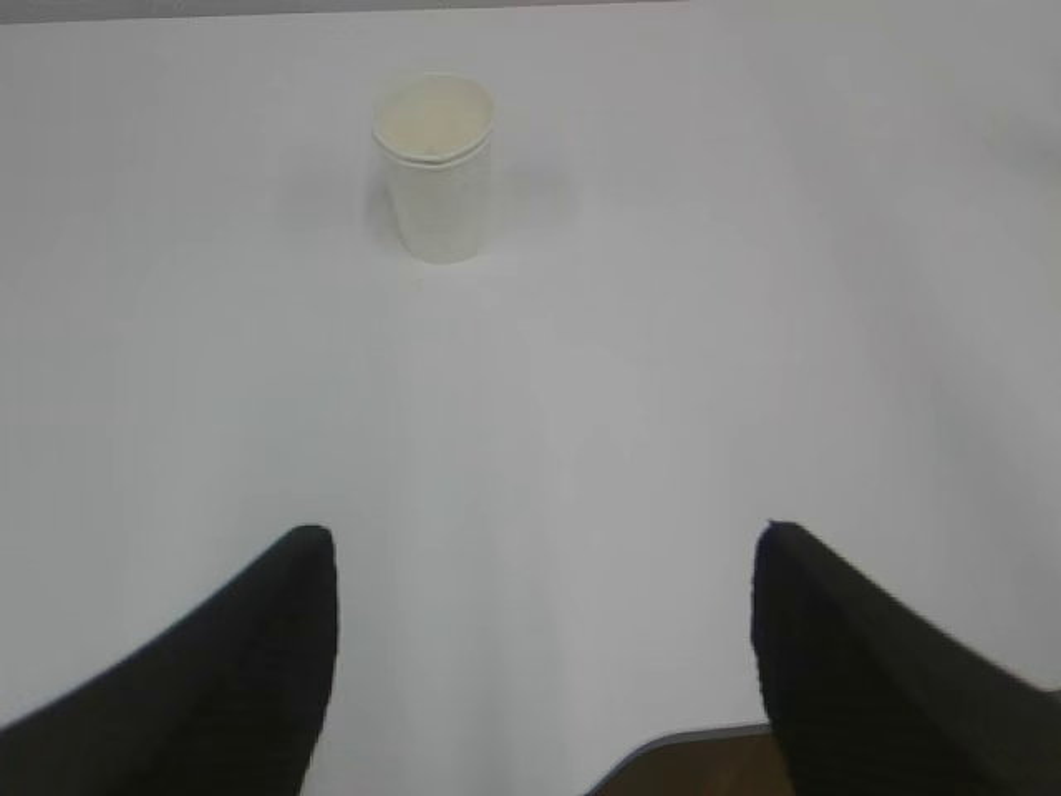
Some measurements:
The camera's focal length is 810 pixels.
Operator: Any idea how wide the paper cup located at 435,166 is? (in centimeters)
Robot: Probably around 5.8 cm.
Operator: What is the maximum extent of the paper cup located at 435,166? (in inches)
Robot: close to 4.1 in
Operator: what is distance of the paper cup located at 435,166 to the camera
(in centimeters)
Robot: The depth is 42.3 cm.
